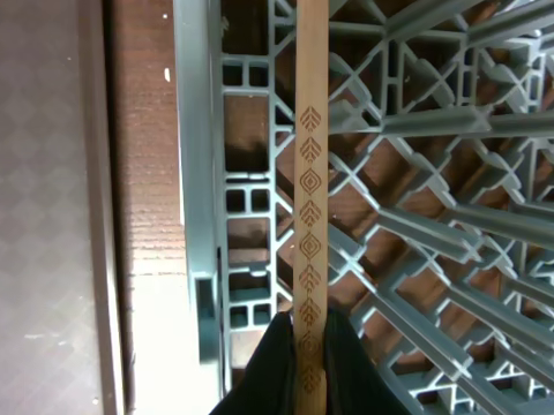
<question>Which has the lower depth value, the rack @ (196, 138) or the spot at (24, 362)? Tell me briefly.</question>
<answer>The rack @ (196, 138).</answer>
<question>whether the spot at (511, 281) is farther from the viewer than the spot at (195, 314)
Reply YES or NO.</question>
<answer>YES</answer>
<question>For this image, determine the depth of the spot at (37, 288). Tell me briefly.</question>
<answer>About 20.8 cm from the camera.</answer>
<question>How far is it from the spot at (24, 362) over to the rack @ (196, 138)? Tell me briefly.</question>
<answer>roughly 18.4 cm</answer>
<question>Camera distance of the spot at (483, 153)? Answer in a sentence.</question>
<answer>The spot at (483, 153) sits about 23.0 cm away.</answer>
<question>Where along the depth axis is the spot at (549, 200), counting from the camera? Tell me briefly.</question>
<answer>25.0 cm, roughly.</answer>
